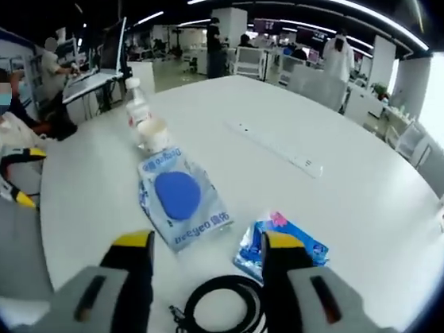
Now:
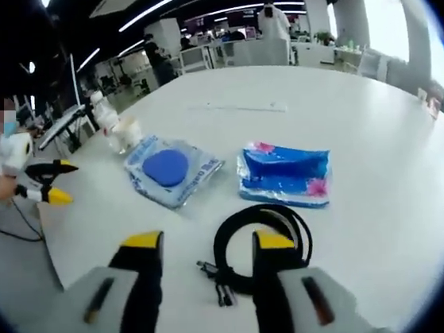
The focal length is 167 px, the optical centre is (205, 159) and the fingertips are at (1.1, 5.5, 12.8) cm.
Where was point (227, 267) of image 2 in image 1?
[192, 317]
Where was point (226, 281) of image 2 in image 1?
[186, 327]
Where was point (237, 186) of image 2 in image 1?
[234, 251]
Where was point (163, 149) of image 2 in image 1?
[181, 171]
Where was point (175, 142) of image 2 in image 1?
[196, 169]
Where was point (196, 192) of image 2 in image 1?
[195, 244]
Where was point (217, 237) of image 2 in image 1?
[195, 293]
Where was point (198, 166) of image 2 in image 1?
[207, 213]
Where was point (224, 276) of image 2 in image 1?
[186, 322]
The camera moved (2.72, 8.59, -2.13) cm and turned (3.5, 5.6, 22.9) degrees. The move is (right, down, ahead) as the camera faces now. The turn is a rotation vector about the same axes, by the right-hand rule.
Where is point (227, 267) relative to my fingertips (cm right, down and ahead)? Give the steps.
Same point in image 1: (192, 317)
Lens distortion: too large to triangulate
Estimated depth ≈ 14.6 cm
Right of the camera ≈ 2.2 cm
Down from the camera ≈ 11.2 cm
Offset = (right, down, depth) - fingertips = (2.2, 11.2, 14.6) - (1.1, 5.5, 12.8) = (1.1, 5.7, 1.8) cm
Would closing now pinch that exact spot? no
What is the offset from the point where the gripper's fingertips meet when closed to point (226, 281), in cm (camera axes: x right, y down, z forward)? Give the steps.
Same point in image 1: (186, 327)
Lens distortion: too large to triangulate
Estimated depth ≈ 13.4 cm
Right of the camera ≈ 2.1 cm
Down from the camera ≈ 12.3 cm
Offset = (right, down, depth) - fingertips = (2.1, 12.3, 13.4) - (1.1, 5.5, 12.8) = (1.0, 6.8, 0.6) cm
Would closing now pinch that exact spot? no
